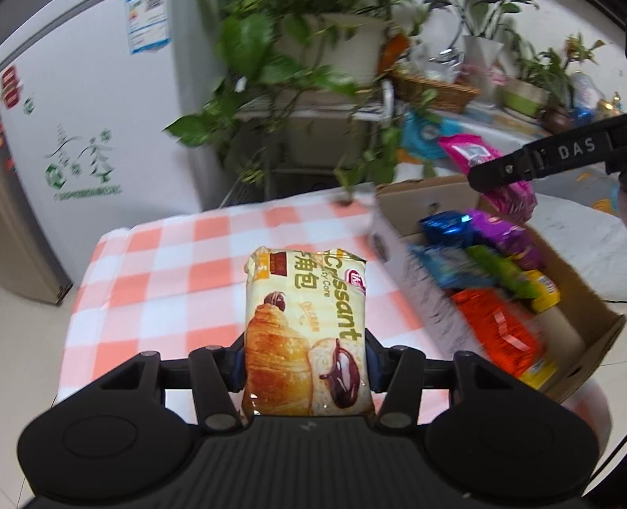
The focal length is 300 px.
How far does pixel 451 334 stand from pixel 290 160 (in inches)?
22.88

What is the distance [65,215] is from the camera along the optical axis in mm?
481

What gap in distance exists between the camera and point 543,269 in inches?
11.51

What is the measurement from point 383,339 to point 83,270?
0.737m

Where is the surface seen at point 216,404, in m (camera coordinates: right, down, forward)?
(-0.024, 0.038, 0.066)

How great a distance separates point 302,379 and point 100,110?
48.5 centimetres

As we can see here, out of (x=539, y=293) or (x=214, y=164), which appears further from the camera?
(x=214, y=164)

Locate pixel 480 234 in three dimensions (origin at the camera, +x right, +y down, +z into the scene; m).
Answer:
(0.196, -0.024, 0.310)

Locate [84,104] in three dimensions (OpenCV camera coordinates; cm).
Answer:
(-36.5, -24.6, 32.6)

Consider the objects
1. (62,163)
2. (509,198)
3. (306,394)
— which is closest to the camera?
(306,394)

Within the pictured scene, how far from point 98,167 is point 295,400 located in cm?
51.9

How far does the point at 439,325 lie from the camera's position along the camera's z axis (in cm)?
24.8

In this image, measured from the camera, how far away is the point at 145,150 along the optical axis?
386 mm

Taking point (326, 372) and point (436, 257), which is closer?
point (326, 372)

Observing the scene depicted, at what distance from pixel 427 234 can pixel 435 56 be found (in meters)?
0.619

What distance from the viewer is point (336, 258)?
0.159 meters

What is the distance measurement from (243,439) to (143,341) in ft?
0.878

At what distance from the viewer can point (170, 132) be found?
0.336 meters

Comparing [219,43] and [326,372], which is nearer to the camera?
[326,372]

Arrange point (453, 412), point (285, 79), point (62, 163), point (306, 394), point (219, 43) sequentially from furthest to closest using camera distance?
point (62, 163) → point (285, 79) → point (219, 43) → point (306, 394) → point (453, 412)

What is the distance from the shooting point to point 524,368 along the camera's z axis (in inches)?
6.93

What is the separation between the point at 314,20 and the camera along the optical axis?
0.292 m

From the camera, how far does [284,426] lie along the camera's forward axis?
0.187 feet
